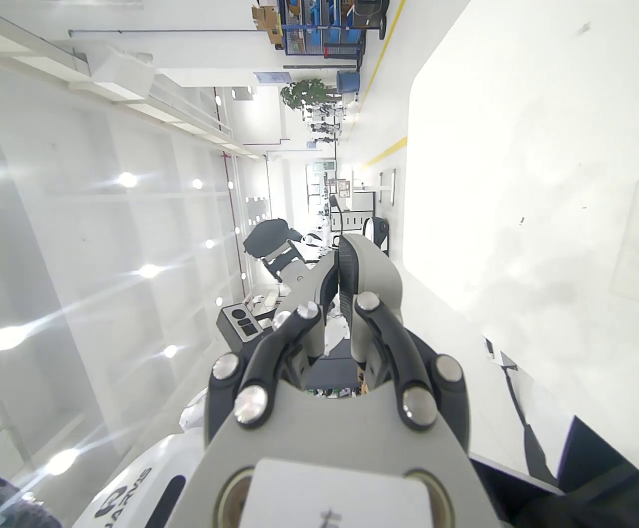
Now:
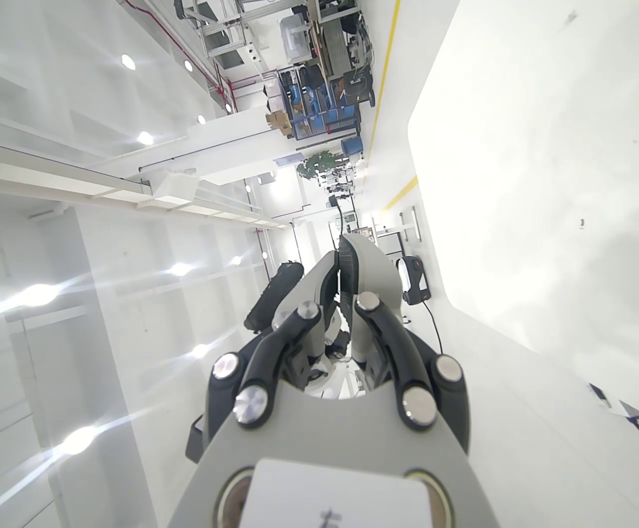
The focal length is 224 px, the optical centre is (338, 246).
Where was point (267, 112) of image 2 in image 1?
[255, 4]
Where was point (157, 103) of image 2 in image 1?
out of view
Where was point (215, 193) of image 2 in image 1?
[176, 96]
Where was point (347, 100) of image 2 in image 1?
[355, 21]
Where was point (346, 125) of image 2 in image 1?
[347, 53]
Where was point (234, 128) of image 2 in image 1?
[208, 12]
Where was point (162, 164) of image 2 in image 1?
[104, 35]
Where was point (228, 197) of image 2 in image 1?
[192, 105]
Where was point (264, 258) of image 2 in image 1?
[230, 188]
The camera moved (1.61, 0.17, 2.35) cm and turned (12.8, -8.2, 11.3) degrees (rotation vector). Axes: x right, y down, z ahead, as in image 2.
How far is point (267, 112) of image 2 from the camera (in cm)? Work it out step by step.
Same point in image 1: (255, 4)
Lens distortion: small
With the camera's turn undone = (255, 4) rotated by (-12.8, 8.2, -11.3) degrees = (269, 113)
Parallax in x = 269 − 267 = 2 px, too small to triangulate
Estimated depth ≈ 482.2 cm
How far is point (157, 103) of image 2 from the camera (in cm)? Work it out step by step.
Same point in image 1: out of view, so can't triangulate
Estimated depth ≈ 490.8 cm
